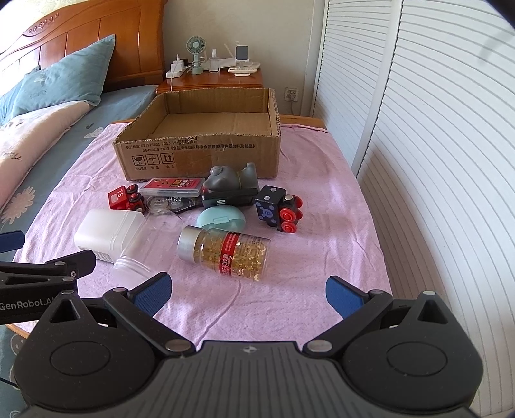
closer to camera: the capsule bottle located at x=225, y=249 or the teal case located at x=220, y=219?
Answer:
The capsule bottle
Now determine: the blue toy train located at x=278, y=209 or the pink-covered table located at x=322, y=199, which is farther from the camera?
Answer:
The pink-covered table
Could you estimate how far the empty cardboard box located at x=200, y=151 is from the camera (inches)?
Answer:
About 12.6 in
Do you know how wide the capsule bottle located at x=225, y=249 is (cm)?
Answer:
About 4.1 cm
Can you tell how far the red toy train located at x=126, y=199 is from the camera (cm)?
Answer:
About 29.6 cm
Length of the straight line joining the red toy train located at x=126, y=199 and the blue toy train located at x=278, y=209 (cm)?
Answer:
About 20.4 cm
